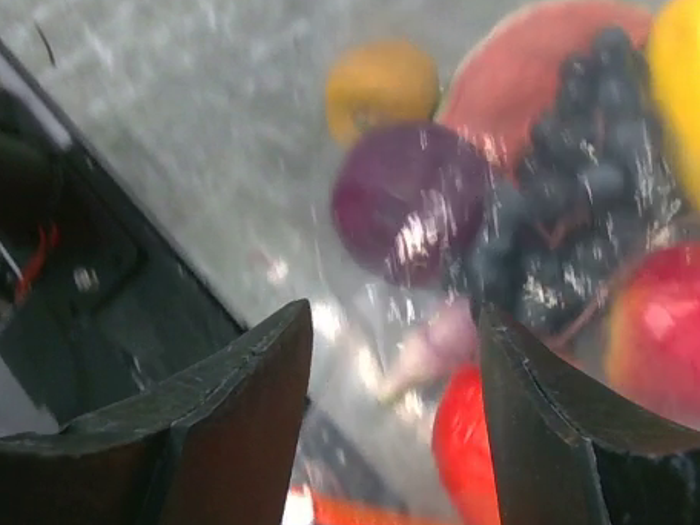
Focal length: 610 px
Identify whichever of the surface at x=165, y=16 and the fake food located at x=587, y=171 lies farther from the camera. Tell me briefly. The surface at x=165, y=16, by depth.
In this picture, how far from the camera is the surface at x=548, y=229, in centimeters? Answer in a sentence. The camera is 23.3 cm from the surface at x=548, y=229.
